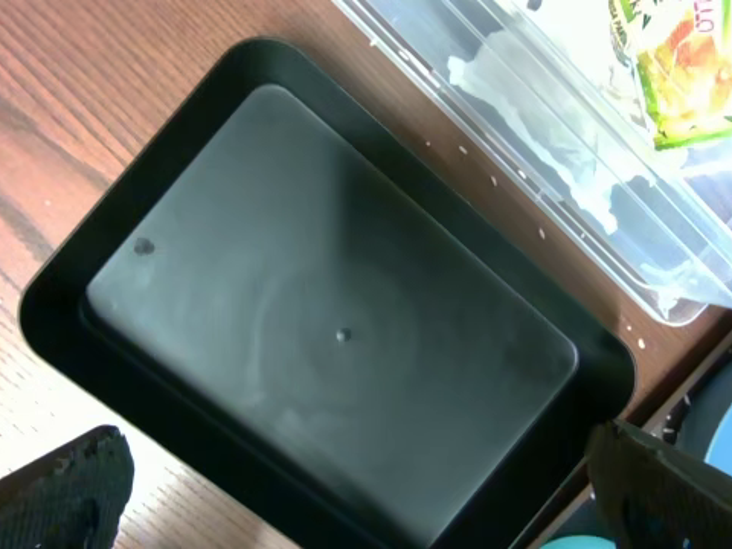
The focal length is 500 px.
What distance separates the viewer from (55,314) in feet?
0.805

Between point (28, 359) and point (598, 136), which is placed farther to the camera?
point (28, 359)

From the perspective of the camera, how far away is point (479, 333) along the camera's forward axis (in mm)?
290

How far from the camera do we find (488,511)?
28.5 centimetres

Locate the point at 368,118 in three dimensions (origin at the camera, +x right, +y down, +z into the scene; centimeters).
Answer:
(0.1, -7.8, 24.6)

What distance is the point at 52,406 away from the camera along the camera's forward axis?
0.262 m

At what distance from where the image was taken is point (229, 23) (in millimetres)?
261

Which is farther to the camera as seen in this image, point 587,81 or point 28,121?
point 28,121

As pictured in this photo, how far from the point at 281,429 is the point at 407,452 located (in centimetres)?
7.5

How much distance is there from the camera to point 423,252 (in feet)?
0.925

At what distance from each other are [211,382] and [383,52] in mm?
205

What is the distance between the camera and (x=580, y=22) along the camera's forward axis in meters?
0.280

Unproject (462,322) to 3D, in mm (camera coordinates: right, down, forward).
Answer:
(56, 28, 288)

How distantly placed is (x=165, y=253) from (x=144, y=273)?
0.016 metres

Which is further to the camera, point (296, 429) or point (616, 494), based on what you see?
point (296, 429)

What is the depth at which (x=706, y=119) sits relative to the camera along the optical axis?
25.1cm

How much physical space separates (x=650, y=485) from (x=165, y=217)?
0.247 meters
